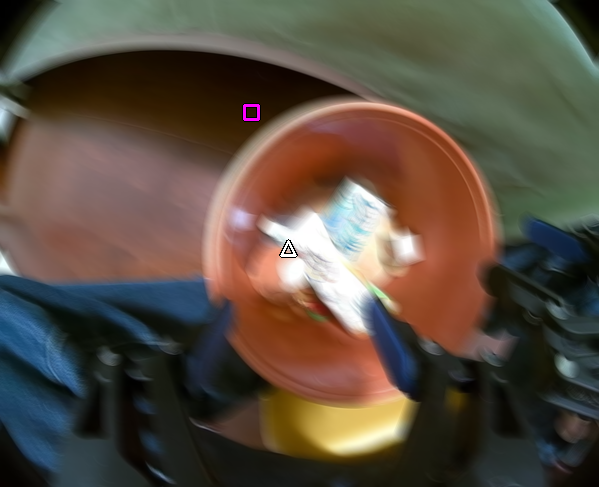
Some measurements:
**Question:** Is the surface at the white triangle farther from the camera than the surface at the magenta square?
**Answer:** No

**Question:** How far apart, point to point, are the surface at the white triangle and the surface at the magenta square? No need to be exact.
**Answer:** 11 inches

